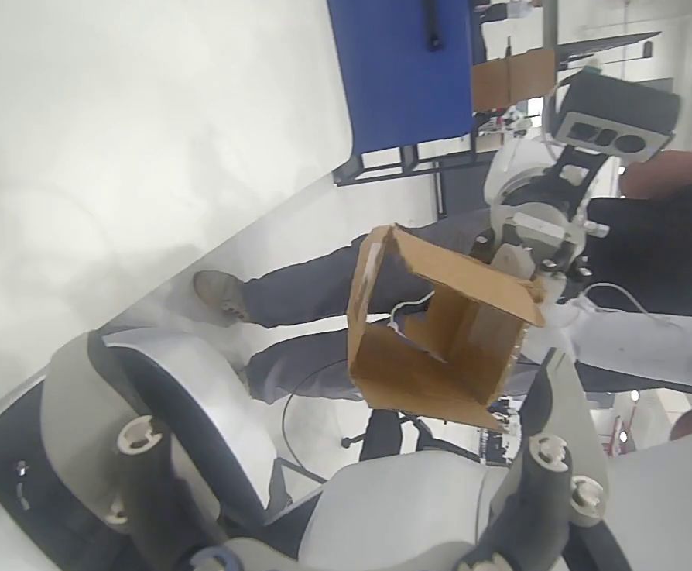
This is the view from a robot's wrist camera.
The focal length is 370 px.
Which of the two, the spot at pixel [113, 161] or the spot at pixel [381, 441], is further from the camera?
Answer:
the spot at pixel [381, 441]
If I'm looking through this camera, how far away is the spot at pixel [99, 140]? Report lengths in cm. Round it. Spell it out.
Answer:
twenty-four centimetres
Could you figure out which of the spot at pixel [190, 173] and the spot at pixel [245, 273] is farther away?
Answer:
the spot at pixel [245, 273]
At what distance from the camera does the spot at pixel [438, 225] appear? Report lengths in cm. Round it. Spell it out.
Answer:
ninety-five centimetres
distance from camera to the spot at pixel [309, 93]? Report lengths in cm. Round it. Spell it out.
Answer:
fifty-one centimetres
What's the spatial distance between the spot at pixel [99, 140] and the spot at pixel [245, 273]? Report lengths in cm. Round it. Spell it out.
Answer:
one hundred nineteen centimetres
